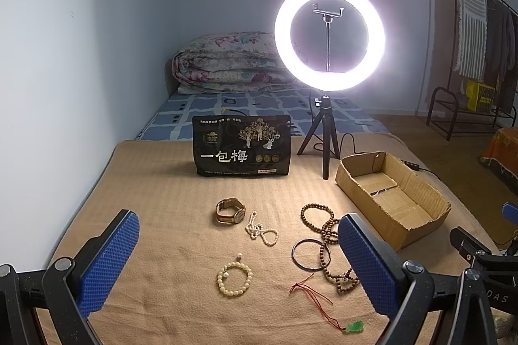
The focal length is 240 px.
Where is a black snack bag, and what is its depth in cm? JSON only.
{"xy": [241, 146], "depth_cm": 59.0}
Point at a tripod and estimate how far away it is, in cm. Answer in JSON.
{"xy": [328, 37], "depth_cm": 49.4}
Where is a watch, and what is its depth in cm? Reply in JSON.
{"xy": [230, 212], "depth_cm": 49.2}
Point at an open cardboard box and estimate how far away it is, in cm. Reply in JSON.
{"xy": [392, 196], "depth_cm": 49.0}
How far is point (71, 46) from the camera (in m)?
0.449
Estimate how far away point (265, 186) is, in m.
0.566
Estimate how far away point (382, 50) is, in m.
0.468
